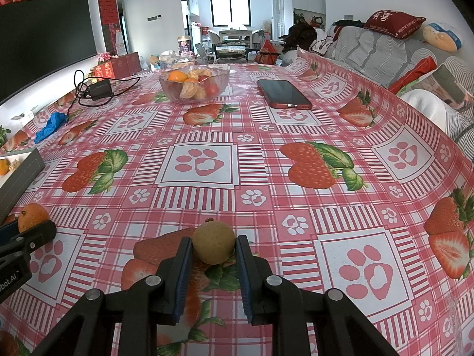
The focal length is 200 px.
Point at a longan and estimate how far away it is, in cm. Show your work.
Position in the image: (213, 242)
Opposite edges: (208, 264), (217, 221)
Span in the image = sqrt((217 - 208)**2 + (264 - 221)**2) = 44 px
Actual span ~ 2.6 cm
Distance from the camera = focal length * actual span / span in the image = 200 * 2.6 / 44 = 11.8 cm
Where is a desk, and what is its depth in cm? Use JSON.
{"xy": [278, 176], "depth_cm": 17.7}
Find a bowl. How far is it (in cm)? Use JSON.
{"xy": [194, 86], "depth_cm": 29.1}
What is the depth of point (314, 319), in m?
0.062
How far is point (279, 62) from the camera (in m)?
2.058
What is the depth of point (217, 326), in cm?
9.3
